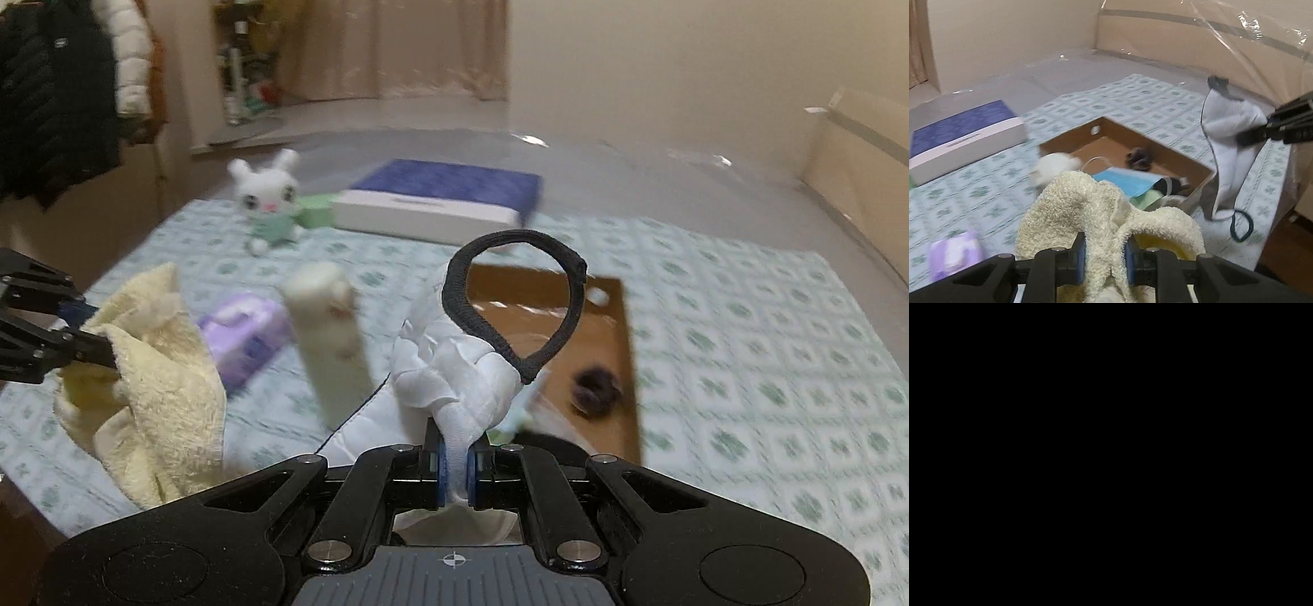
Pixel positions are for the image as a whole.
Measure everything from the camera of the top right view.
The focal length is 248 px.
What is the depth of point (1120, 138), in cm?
65.1
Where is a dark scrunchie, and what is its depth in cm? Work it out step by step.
Position in the image: (1140, 160)
Edge pixels: (1125, 156), (1152, 161)
Apparent size = √((1152 − 1125)² + (161 − 156)²) = 27 px
Physical size ≈ 6.5 cm
Depth = focal length × physical size / apparent size = 248 × 6.5 / 27 = 59.7 cm
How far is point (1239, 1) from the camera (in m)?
0.960
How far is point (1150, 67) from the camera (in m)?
1.348
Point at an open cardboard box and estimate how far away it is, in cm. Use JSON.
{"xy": [1193, 165], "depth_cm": 51.6}
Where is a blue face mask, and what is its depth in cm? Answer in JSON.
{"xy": [1130, 183], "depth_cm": 45.3}
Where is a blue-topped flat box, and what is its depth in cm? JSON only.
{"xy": [965, 135], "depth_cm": 59.9}
